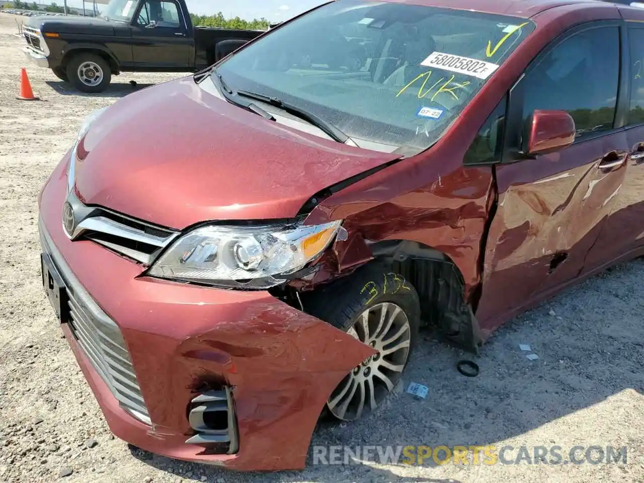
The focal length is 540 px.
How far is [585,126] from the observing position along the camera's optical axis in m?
3.01

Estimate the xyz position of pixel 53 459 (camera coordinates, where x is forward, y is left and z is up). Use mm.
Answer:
(2207, 1097, -888)

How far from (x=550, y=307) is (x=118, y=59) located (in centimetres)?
964

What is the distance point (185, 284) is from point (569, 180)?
2124 millimetres

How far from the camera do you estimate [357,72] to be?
2.92 metres

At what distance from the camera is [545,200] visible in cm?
281

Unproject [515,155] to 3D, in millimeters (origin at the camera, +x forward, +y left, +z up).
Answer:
(2576, -924, 411)

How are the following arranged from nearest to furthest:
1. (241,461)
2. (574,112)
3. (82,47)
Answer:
1. (241,461)
2. (574,112)
3. (82,47)

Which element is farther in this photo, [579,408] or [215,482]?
[579,408]

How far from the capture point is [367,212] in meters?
2.09

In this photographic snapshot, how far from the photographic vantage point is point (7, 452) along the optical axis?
221cm

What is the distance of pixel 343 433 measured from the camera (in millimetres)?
2479

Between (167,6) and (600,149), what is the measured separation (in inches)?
395

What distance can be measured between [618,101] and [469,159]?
4.72 feet

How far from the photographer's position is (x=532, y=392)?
2.88 meters

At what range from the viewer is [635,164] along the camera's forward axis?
3.37m

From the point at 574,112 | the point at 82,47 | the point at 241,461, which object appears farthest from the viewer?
the point at 82,47

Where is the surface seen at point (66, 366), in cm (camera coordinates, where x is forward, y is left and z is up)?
(272, 128, -63)

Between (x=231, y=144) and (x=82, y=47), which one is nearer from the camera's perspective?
(x=231, y=144)

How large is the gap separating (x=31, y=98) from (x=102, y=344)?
28.6 feet

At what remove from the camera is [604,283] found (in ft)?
13.8

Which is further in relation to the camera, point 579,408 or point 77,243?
point 579,408

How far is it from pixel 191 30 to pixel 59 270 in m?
10.2
